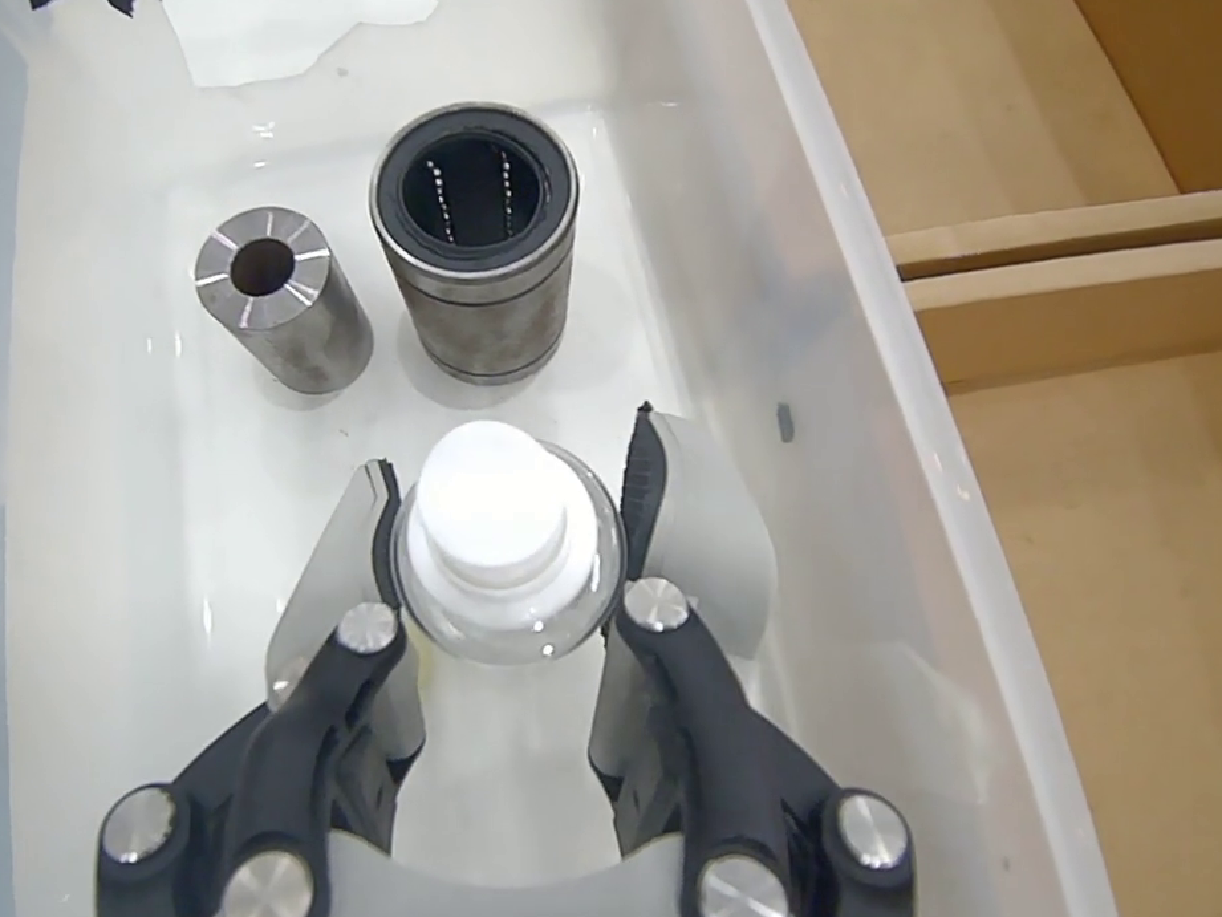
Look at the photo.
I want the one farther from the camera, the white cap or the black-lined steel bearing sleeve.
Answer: black-lined steel bearing sleeve
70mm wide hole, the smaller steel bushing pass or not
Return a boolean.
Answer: true
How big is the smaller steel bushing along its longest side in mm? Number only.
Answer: 59
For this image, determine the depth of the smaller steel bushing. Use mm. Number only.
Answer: 169
